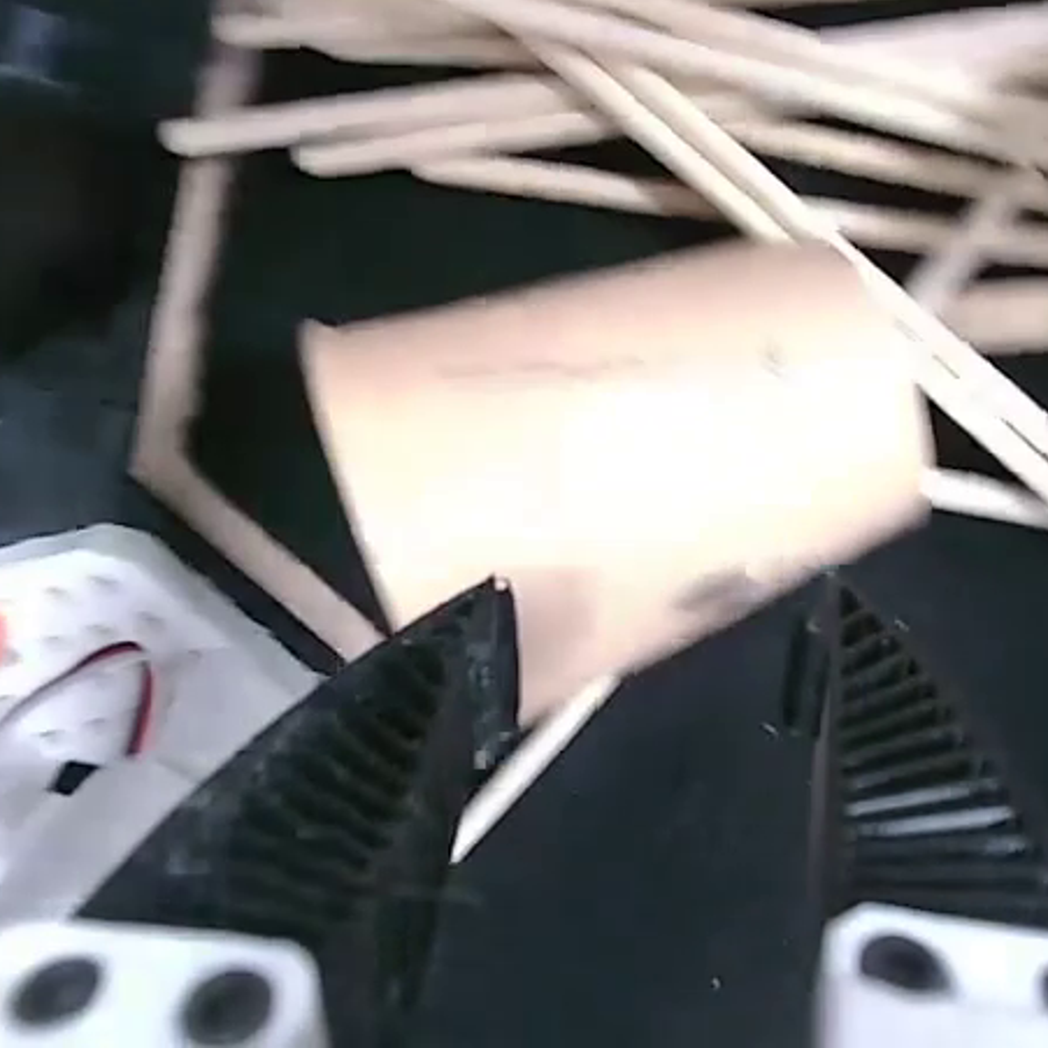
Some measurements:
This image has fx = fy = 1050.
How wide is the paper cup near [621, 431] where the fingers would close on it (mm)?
93 mm
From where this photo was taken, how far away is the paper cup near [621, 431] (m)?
0.161 m
